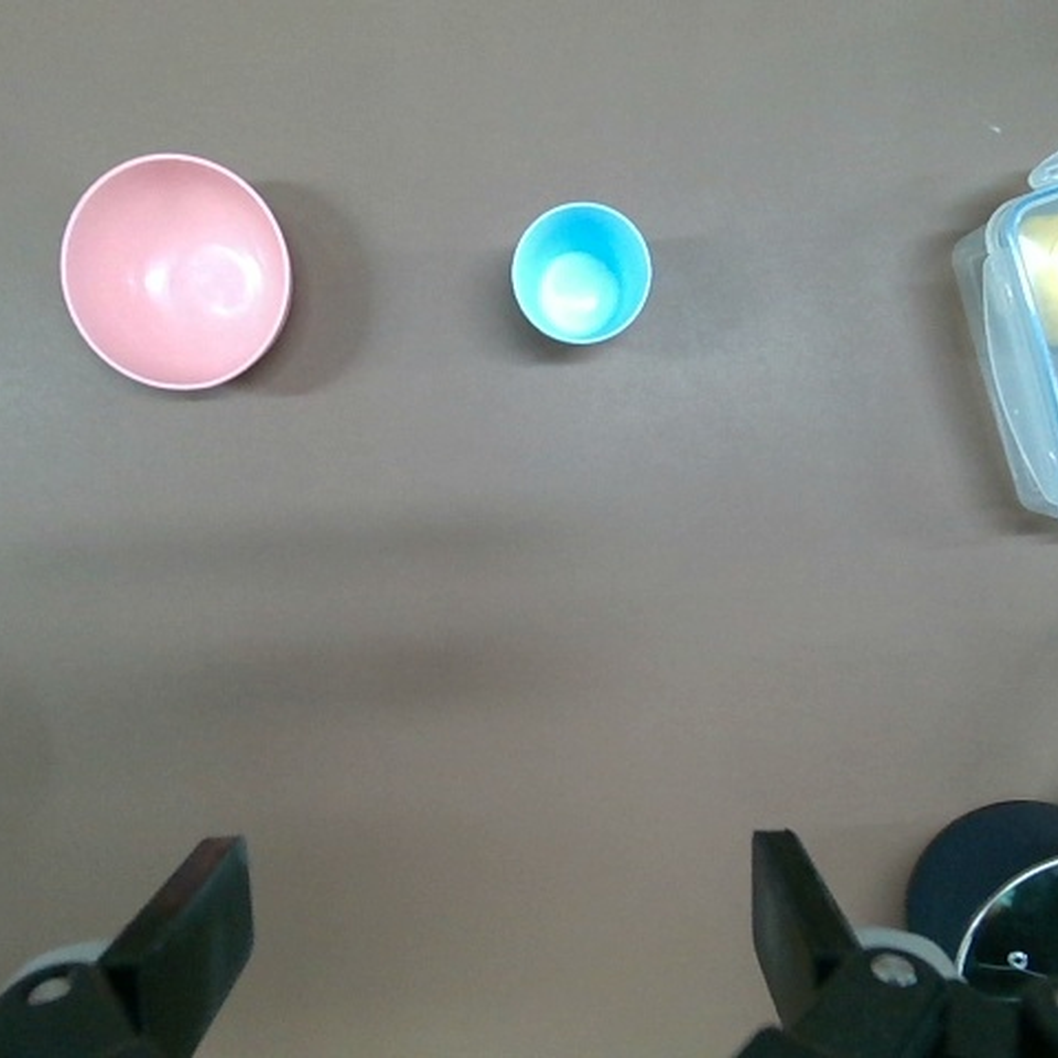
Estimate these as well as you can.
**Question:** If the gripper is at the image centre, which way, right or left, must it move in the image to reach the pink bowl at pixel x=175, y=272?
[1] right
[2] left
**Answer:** 2

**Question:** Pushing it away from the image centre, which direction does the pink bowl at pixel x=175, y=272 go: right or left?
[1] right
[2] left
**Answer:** 2

